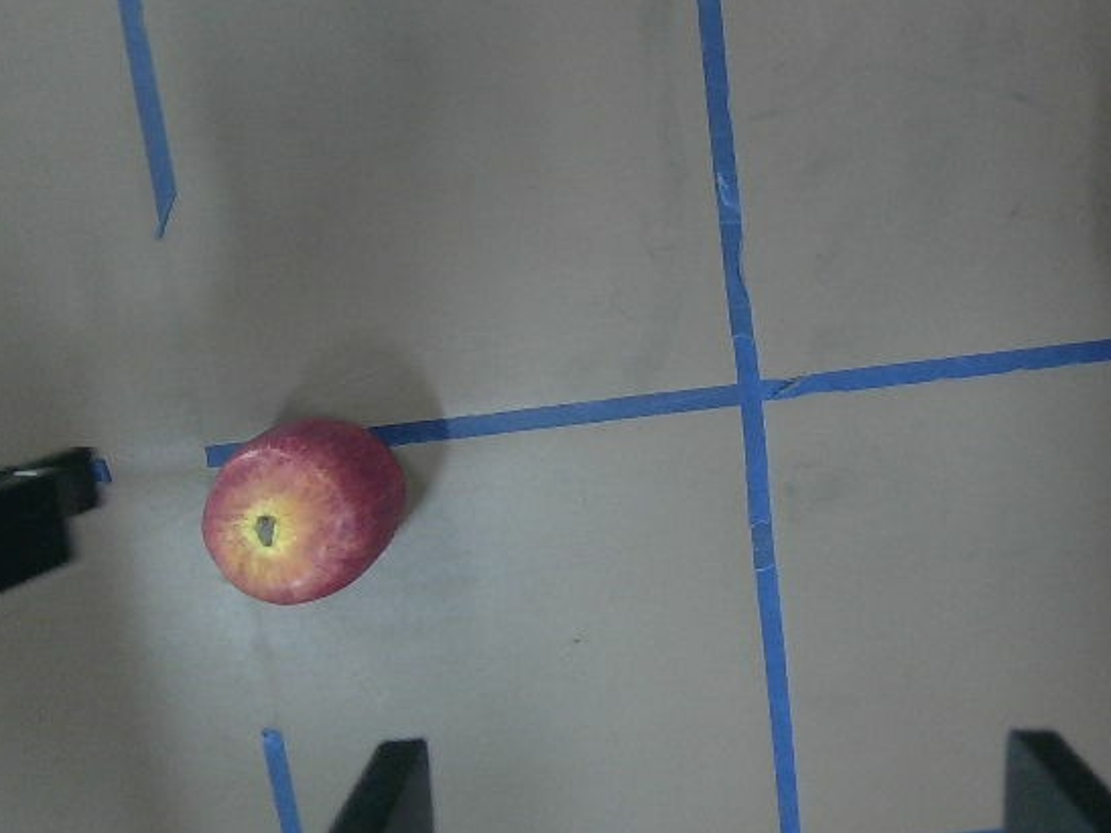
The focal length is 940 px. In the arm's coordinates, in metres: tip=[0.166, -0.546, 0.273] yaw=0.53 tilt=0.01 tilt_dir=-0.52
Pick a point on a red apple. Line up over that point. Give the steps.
Red apple: pixel (305, 502)
Where the gripper would land: (665, 469)
Gap right in the image ≈ -0.142 m
Gap up in the image ≈ 0.001 m
Image right, in the arm's axes = (cos(yaw), sin(yaw)) = (cos(0.53), sin(0.53)) = (0.863, 0.506)
Image up, in the arm's axes = (-sin(yaw), cos(yaw)) = (-0.506, 0.863)
Move = gap right × image right + gap up × image up = -0.142 × (0.863, 0.506) + 0.001 × (-0.506, 0.863) = (-0.123, -0.071) m
Target = tip + move = (0.166, -0.546) + (-0.123, -0.071) = (0.043, -0.617) m
Length of the move = √((-0.123)² + (-0.071)²) = 0.142 m
Already lined up (within 0.02 m)? 0.142 ≥ 0.02, so no
